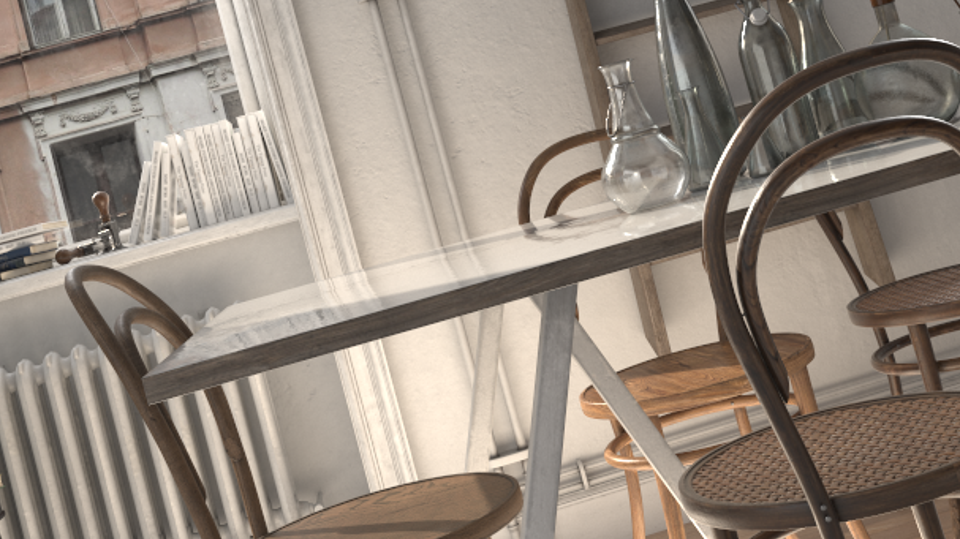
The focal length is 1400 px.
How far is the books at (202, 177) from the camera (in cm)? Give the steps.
Edge pixels: (190, 129), (210, 225)
Physical span ≈ 24.8 cm
Apparent span = √((210 − 190)² + (225 − 129)²) = 98 px
Depth = focal length × physical span / apparent span = 1400 × 24.8 / 98 = 354.3 cm
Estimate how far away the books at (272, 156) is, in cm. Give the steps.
Edge pixels: (257, 111), (291, 202)
Physical span ≈ 24.7 cm
Apparent span = √((291 − 257)² + (202 − 111)²) = 97 px
Depth = focal length × physical span / apparent span = 1400 × 24.7 / 97 = 356.5 cm
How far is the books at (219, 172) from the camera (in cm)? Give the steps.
Edge pixels: (209, 124), (231, 218)
Physical span ≈ 24.5 cm
Apparent span = √((231 − 209)² + (218 − 124)²) = 97 px
Depth = focal length × physical span / apparent span = 1400 × 24.5 / 97 = 353.6 cm
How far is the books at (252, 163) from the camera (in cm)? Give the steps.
Edge pixels: (239, 117), (269, 208)
Physical span ≈ 24.5 cm
Apparent span = √((269 − 239)² + (208 − 117)²) = 96 px
Depth = focal length × physical span / apparent span = 1400 × 24.5 / 96 = 357.3 cm
